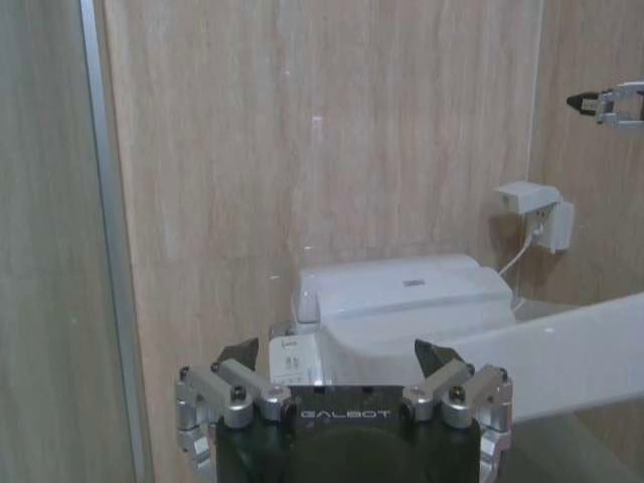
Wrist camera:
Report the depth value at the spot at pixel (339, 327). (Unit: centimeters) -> Depth: 56.9 cm.
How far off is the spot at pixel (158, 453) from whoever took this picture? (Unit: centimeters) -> That's 84.5 cm.
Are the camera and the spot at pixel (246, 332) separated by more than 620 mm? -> Yes
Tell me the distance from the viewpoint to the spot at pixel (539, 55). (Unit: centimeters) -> The spot at pixel (539, 55) sits about 88.6 cm away.
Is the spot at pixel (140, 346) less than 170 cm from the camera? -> Yes
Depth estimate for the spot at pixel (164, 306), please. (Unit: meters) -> It's 0.813 m away.
